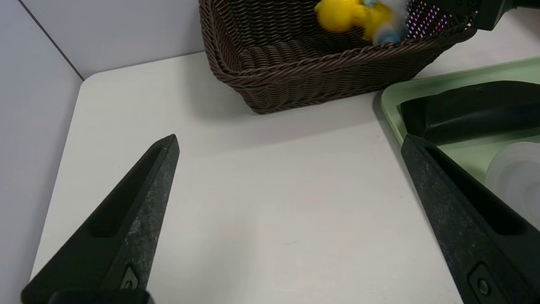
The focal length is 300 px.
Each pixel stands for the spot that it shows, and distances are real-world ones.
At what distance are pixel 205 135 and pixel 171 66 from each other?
6.36 inches

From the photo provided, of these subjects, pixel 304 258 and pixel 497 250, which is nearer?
pixel 497 250

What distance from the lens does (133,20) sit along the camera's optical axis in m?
0.431

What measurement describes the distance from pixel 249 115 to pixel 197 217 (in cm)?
15.3

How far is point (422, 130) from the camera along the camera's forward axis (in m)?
0.333

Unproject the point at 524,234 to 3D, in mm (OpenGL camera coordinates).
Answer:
(63, -20, -75)

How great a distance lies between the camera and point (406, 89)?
395 mm

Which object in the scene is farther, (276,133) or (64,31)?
(64,31)

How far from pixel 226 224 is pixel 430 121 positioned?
249 mm

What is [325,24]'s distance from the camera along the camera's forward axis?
410 mm

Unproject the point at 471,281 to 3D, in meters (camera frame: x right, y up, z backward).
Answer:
(0.054, -0.035, -0.081)

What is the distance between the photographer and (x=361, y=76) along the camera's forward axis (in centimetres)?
35.9

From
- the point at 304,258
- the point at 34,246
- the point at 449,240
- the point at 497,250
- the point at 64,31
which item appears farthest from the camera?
the point at 64,31

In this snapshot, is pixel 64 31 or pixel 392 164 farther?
pixel 64 31

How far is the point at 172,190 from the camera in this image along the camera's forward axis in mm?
354

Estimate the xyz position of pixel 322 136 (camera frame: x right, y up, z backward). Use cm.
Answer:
(6.6, 2.0, -37.8)

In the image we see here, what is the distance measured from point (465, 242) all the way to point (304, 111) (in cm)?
33.1

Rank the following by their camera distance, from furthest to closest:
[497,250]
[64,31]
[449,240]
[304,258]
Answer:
[64,31]
[304,258]
[449,240]
[497,250]

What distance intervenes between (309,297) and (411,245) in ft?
0.370

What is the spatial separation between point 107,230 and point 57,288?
0.057ft

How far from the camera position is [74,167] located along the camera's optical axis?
1.270 feet

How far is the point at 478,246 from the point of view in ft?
0.254

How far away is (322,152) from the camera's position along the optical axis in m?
0.365
